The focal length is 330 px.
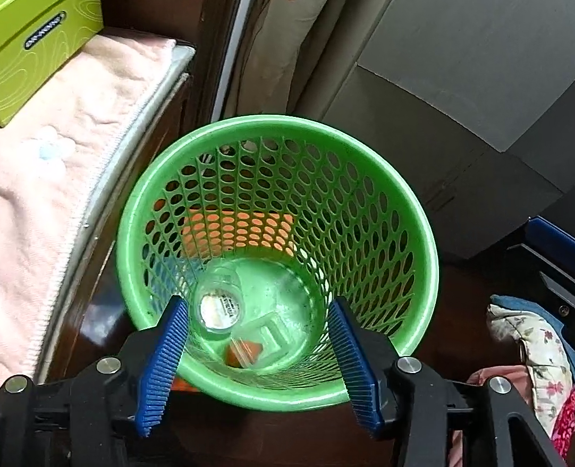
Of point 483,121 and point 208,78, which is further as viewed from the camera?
point 483,121

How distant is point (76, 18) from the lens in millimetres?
179

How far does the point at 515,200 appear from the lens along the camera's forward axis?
69.2cm

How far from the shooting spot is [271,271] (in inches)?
19.49

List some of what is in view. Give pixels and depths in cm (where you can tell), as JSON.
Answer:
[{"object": "green perforated waste basket", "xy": [363, 158], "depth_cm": 32.0}, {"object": "clear plastic cup", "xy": [219, 304]}, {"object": "grey wardrobe", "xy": [496, 46], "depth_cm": 38.4}]

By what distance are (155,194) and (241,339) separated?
0.824ft

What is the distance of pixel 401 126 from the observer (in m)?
0.583

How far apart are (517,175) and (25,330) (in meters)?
0.855

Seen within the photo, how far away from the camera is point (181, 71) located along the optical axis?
255 millimetres

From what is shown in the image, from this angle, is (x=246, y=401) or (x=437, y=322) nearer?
(x=246, y=401)

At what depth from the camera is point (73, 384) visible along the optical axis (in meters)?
0.063

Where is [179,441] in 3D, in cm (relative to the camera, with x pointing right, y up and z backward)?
(-21.3, -44.0, -56.0)

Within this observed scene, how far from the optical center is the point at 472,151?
0.593 metres

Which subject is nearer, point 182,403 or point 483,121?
point 483,121

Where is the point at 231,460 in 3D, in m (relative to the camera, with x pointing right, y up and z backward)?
(-0.109, -0.507, -0.592)

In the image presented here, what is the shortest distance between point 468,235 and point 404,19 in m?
0.665

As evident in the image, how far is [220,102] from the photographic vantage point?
724 mm

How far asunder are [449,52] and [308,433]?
2.718 ft
